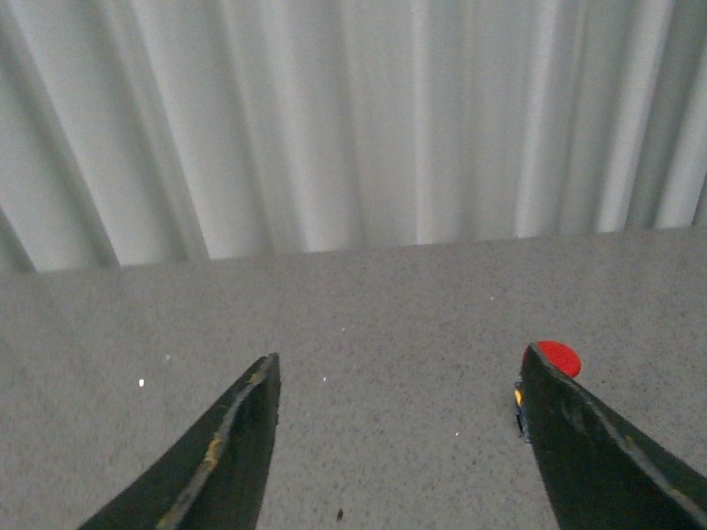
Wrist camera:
> Between the spot at <683, 425> and the spot at <218, 508>, which is at greater depth?
The spot at <683, 425>
> Of the spot at <664, 29> and the spot at <96, 215>, is the latter farther from the camera?
Yep
> Tell me the distance from the camera to the spot at <526, 139>. Give it in cm. A rough figure will do.
57 cm
> Say the depth of the spot at <621, 281>. Give it in cm. A rough figure will do.
52 cm
